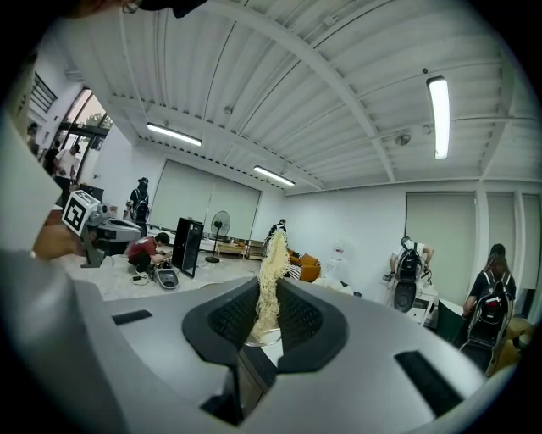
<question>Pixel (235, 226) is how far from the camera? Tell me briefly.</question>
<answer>Looking through the camera, pixel (235, 226) is about 4.59 m away.</answer>
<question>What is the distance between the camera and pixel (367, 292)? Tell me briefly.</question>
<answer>The scene depth at pixel (367, 292) is 2.09 m.</answer>
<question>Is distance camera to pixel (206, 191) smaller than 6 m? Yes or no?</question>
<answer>Yes.</answer>
